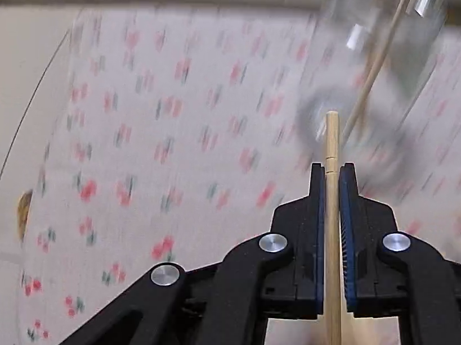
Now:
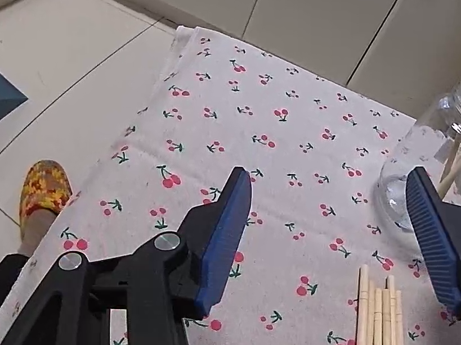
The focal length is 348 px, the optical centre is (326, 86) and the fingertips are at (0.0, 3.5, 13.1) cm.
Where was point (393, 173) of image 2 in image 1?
[318, 86]
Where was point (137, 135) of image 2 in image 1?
[52, 155]
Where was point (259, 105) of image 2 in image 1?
[159, 69]
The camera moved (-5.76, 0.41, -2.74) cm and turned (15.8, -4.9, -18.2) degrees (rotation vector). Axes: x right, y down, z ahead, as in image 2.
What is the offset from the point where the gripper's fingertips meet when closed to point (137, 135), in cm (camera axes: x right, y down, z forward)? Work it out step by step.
Match in image 1: (52, 155)
Lens distortion: too large to triangulate
Estimated depth ≈ 21.1 cm
Right of the camera ≈ -12.9 cm
Down from the camera ≈ 3.3 cm
From the fingertips = (right, down, depth) − fingertips = (-12.9, 3.3, 21.1) − (0.0, 3.5, 13.1) = (-12.9, -0.2, 8.0) cm
If I closed now, would that point be between the fingertips? no
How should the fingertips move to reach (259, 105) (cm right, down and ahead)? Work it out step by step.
Match in image 1: (159, 69)
Lens distortion: too large to triangulate
Estimated depth ≈ 30.2 cm
Right of the camera = (x − centre x) × depth / focal length = (259 − 326) × 30.2 / 348 = -5.8 cm
Down from the camera = (y − centre y) × depth / focal length = (105 − 86) × 30.2 / 348 = 1.6 cm
From the fingertips = (right, down, depth) − fingertips = (-5.8, 1.6, 30.2) − (0.0, 3.5, 13.1) = (-5.8, -1.9, 17.1) cm
If I closed now, would that point be between the fingertips? no
